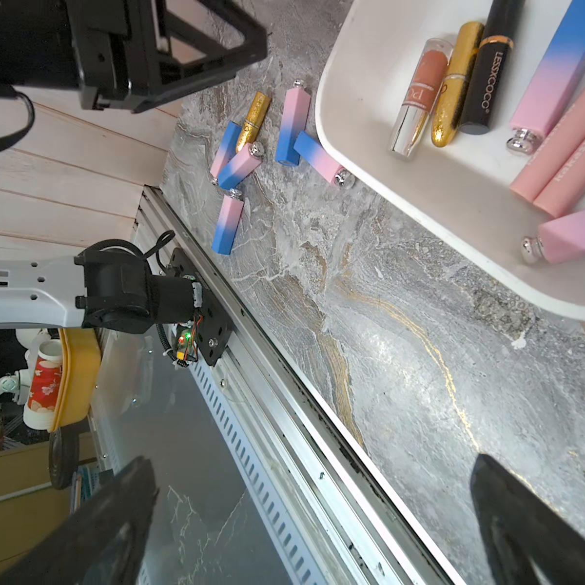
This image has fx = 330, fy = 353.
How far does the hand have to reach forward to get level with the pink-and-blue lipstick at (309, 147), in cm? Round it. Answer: 28 cm.
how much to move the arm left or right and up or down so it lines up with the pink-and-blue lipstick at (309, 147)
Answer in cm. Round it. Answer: Left by 1 cm, up by 6 cm.
